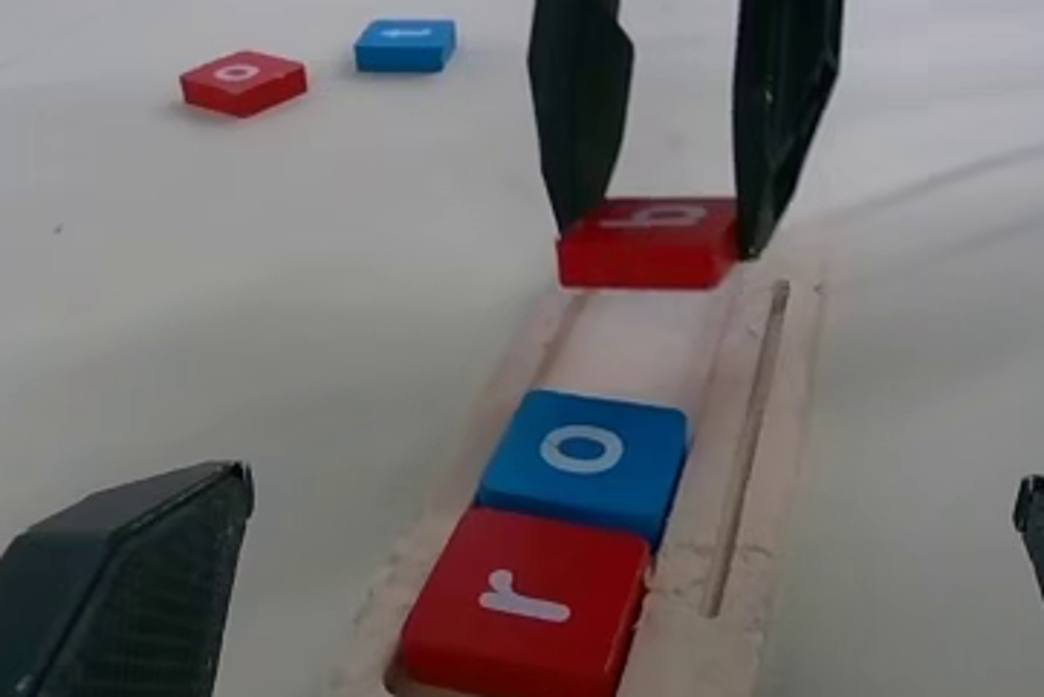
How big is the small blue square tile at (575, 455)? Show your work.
Physical size: about 2.9 cm
Edges: (503, 439), (674, 479)
Apparent size = sqrt((674 - 503)^2 + (479 - 439)^2) = 176 px
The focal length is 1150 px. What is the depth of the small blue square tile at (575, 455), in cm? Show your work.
Distance from the camera = focal length * physical size / apparent size = 1150 * 2.9 / 176 = 18.9 cm
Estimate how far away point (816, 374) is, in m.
0.217
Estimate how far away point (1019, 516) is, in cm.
10.6
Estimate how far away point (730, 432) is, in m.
0.195
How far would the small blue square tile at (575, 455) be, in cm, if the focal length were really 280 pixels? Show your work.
Distance from the camera = focal length * physical size / apparent size = 280 * 2.9 / 176 = 4.6 cm
